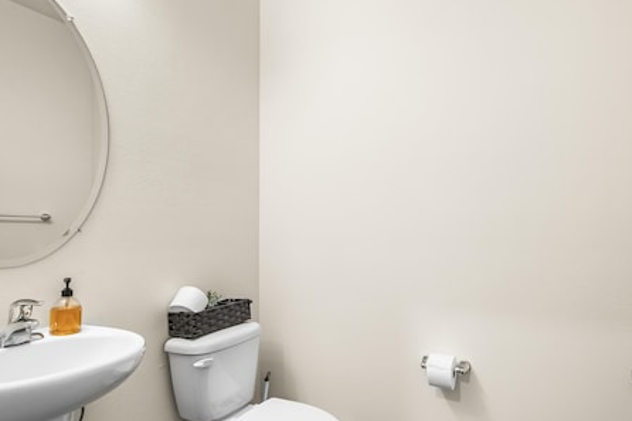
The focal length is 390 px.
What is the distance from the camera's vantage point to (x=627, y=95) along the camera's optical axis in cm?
124

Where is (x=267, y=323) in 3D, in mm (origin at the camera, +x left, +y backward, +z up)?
(249, -2051, -605)

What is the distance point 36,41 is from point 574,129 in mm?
1806

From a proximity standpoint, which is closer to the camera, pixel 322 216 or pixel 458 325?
pixel 458 325

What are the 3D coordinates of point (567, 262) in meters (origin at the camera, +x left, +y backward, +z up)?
(-0.92, -1.32, -0.19)

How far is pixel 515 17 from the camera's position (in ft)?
4.78

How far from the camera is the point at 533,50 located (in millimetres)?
1414

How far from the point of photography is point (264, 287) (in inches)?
81.7

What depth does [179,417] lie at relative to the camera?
1649mm

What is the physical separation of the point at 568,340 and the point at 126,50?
194cm

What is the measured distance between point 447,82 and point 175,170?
1193 millimetres

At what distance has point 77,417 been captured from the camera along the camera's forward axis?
4.27 feet

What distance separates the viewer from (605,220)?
1258mm

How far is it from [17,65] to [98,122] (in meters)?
0.25

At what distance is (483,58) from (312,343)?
1492 mm

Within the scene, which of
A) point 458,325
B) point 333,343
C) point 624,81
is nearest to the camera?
point 624,81

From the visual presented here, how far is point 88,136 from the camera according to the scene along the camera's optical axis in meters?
1.41

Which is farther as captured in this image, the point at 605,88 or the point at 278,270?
the point at 278,270

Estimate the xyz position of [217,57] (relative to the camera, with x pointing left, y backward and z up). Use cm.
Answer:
(45, -190, 71)

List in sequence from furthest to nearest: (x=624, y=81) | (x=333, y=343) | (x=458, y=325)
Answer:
(x=333, y=343), (x=458, y=325), (x=624, y=81)

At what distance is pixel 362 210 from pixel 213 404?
40.2 inches

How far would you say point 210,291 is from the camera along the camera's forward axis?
1.79m

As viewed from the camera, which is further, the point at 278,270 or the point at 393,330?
the point at 278,270
